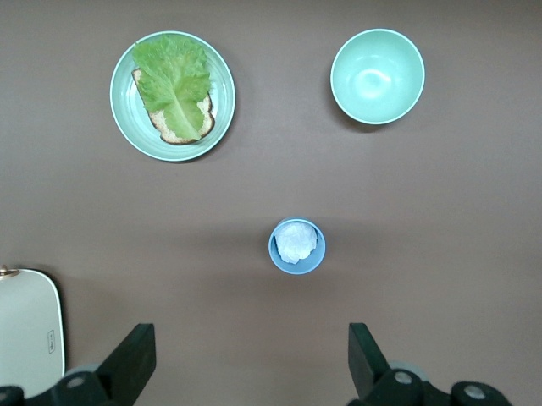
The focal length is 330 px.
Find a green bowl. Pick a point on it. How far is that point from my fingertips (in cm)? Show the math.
Where the fingertips would meet: pixel (253, 330), depth ≈ 16.4 cm
Green bowl: pixel (377, 68), depth ≈ 50.9 cm
Ahead = object depth − fingertip depth = 50.9 − 16.4 = 34.5 cm
Right of the fingertips ≈ 17.2 cm
Down from the fingertips ≈ -27.9 cm
Straight-line distance = √(ahead² + right² + down²) = √(34.5² + 17.2² + (-27.9)²) = 47.6 cm
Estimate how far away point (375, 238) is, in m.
0.56
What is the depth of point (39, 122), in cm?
55.1
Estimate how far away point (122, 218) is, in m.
0.57
